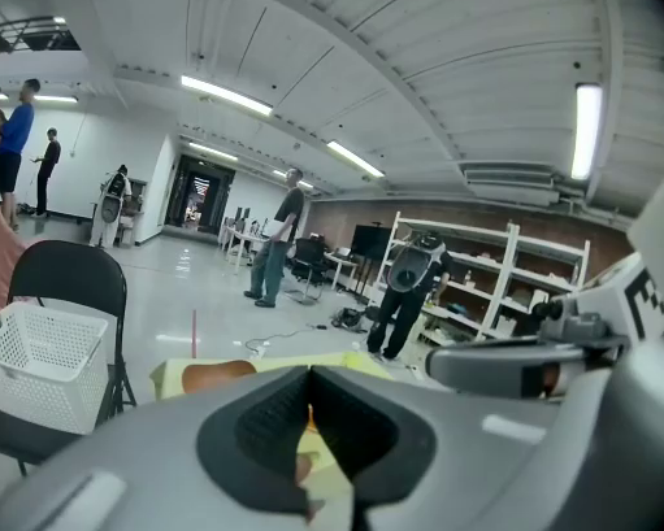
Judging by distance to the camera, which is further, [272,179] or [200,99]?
[272,179]

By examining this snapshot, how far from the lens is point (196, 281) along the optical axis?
236.0 centimetres

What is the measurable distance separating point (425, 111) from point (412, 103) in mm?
265

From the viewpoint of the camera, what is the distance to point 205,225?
4867 mm

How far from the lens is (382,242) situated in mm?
4139

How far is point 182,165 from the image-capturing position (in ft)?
13.657

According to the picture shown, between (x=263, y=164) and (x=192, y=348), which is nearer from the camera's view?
(x=192, y=348)

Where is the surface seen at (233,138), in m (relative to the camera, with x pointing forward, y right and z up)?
(3.768, -2.233, 3.030)

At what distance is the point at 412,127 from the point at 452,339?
3.060 metres

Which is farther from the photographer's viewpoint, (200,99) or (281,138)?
(281,138)

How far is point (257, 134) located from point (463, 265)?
15.351ft

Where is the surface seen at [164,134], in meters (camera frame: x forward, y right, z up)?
(2.572, -3.165, 2.620)

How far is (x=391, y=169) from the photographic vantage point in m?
3.702

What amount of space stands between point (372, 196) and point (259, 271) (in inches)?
145.89

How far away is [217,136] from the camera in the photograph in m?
3.714

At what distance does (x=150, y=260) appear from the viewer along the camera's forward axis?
2.375m

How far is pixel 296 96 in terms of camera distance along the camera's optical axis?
2.203m

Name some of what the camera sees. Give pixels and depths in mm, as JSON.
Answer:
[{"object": "floor", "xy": [165, 305], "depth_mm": 1477}]
